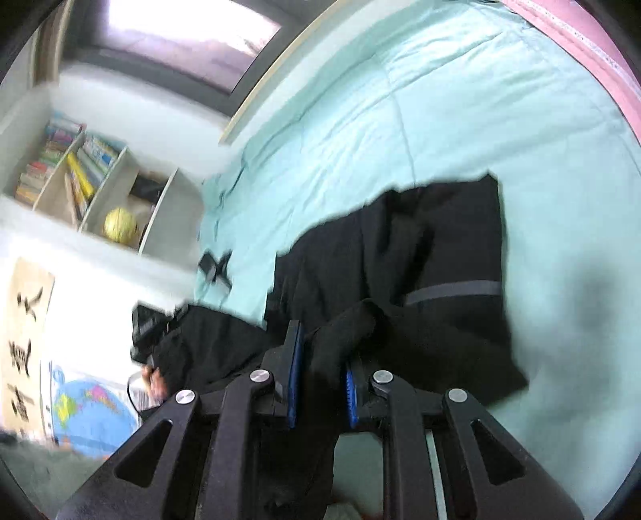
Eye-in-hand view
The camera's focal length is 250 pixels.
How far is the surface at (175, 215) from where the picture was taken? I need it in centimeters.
Approximately 118.5 centimeters.
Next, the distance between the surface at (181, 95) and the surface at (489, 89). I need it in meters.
Approximately 1.197 meters.
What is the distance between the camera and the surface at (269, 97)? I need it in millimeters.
Approximately 841 millimeters.
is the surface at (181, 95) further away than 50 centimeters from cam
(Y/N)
Y.
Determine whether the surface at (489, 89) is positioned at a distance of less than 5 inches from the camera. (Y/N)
N.
